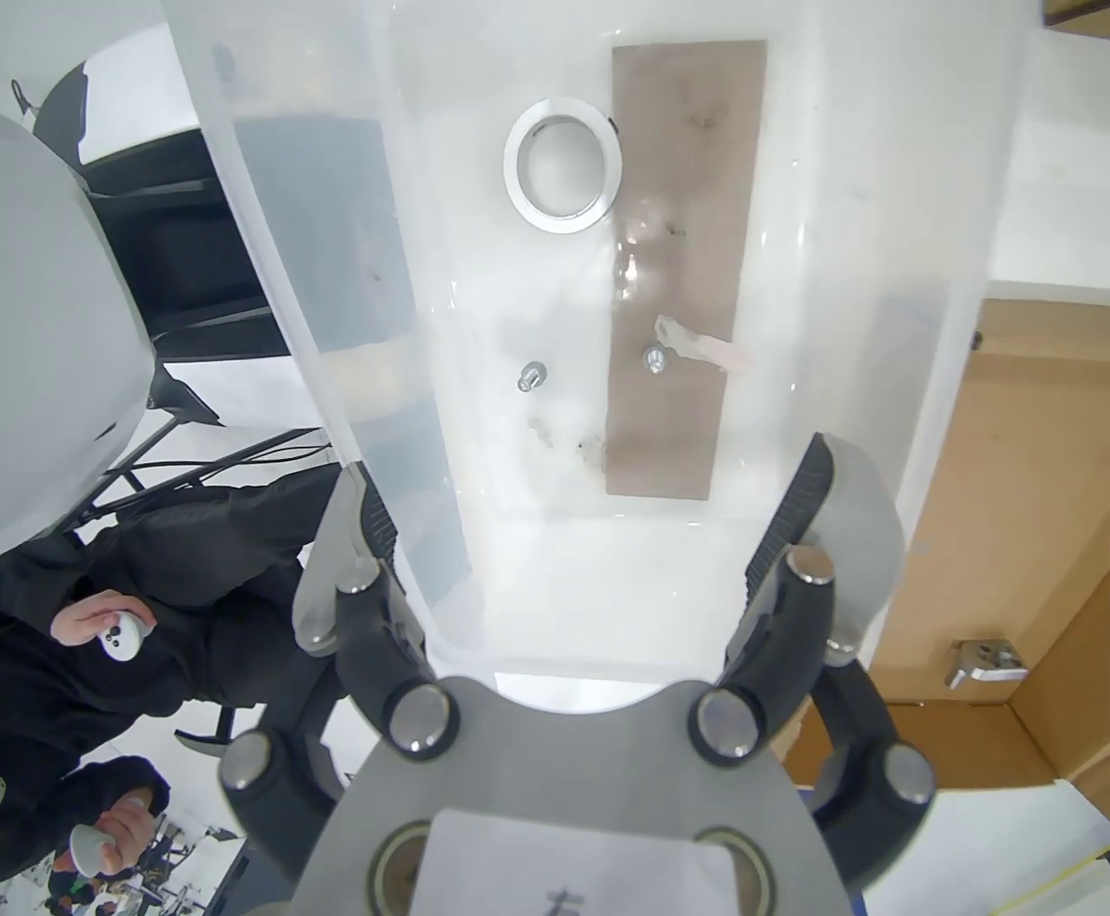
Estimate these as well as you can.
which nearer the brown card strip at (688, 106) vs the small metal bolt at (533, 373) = brown card strip
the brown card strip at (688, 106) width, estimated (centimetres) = 5.8
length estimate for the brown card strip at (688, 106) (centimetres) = 21.7
